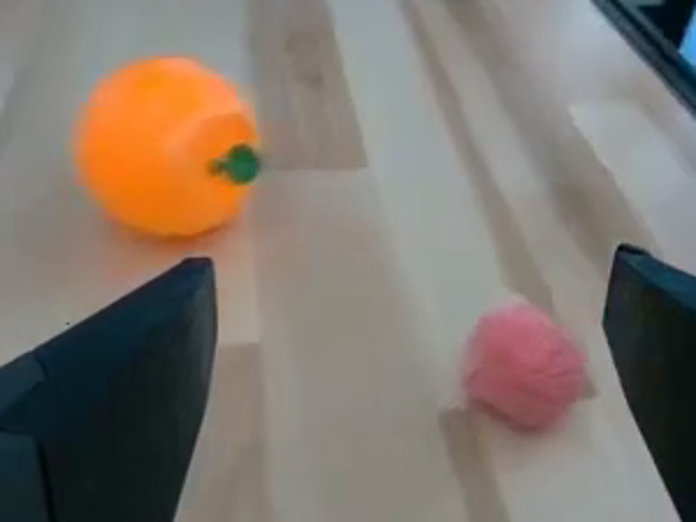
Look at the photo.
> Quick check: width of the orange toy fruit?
about 0.06 m
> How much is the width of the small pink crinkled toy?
about 0.03 m
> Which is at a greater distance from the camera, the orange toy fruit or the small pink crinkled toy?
the orange toy fruit
